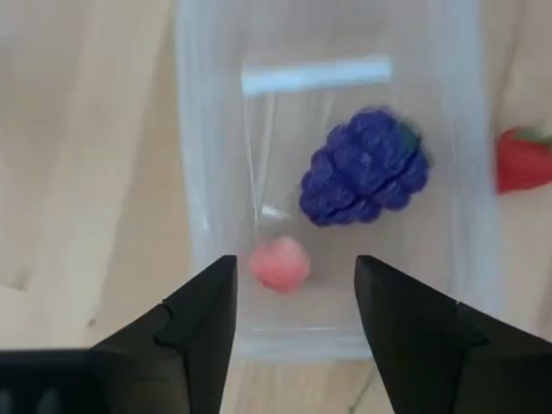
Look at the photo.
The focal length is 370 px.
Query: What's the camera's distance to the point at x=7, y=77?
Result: 0.222 metres.
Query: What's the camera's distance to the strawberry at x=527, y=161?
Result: 0.172 metres.
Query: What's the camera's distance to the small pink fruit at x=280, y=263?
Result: 0.180 metres.
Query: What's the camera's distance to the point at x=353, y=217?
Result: 0.173 metres.
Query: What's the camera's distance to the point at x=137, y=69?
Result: 0.216 metres.
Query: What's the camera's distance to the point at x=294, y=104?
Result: 0.208 metres.
